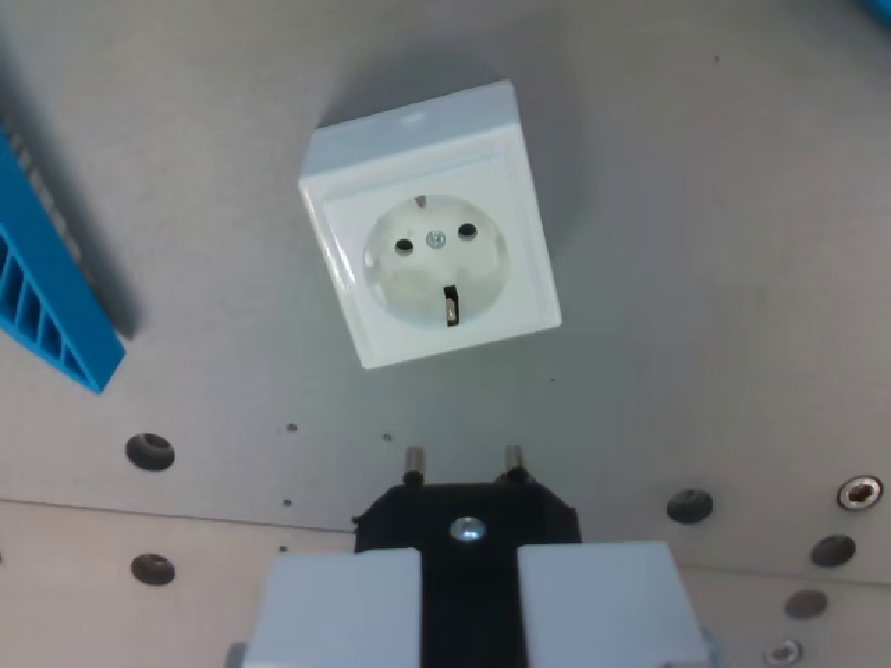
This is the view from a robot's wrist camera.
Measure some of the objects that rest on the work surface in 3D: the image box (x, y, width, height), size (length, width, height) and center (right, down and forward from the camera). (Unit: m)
- white power socket: [299, 82, 262, 287], [0.060, 0.058, 0.051], [-0.003, -0.034, 0.253] m

